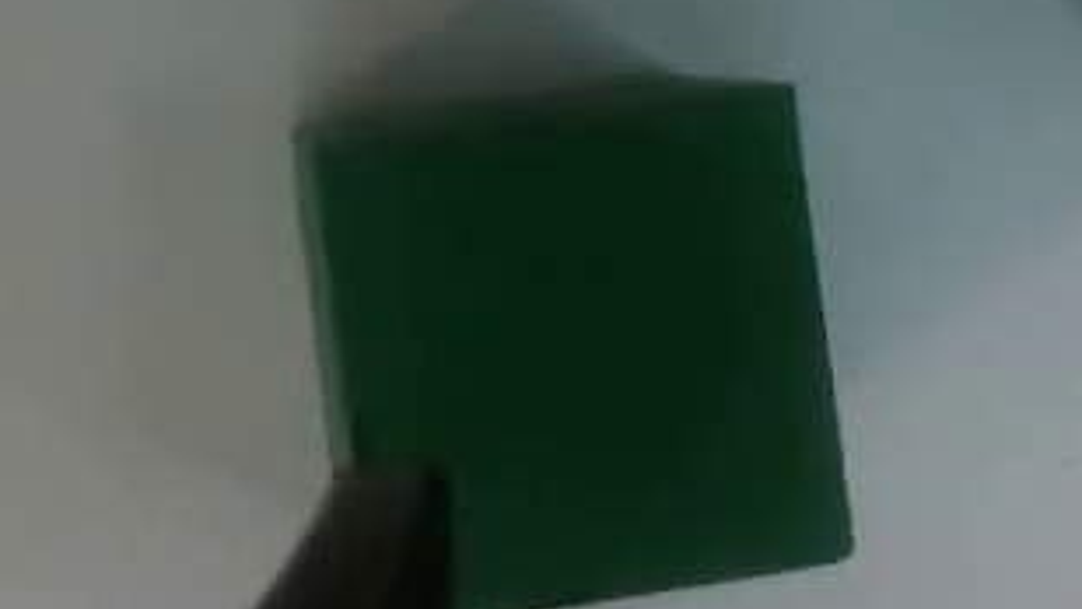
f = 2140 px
the green cube at (572, 327) width estimate: 0.05 m
the green cube at (572, 327) distance from viewpoint: 0.21 m
